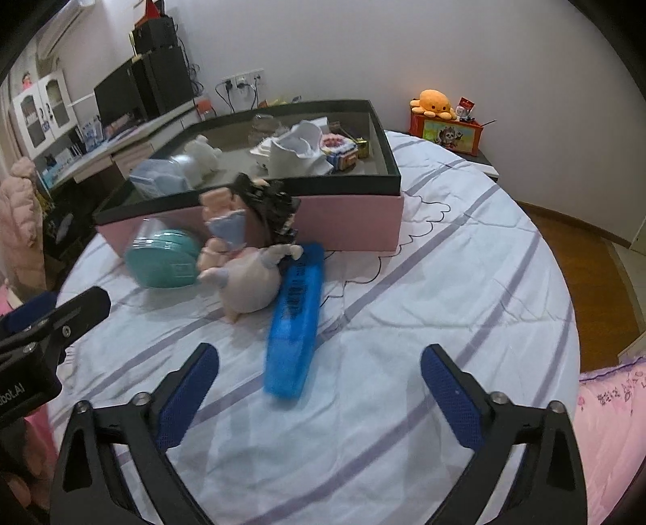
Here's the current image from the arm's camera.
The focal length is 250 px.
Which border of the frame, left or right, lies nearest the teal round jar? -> left
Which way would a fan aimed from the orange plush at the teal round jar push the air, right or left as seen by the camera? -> left
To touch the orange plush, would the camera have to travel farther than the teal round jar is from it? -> yes
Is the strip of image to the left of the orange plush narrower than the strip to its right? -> no
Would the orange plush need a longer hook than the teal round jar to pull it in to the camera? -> yes
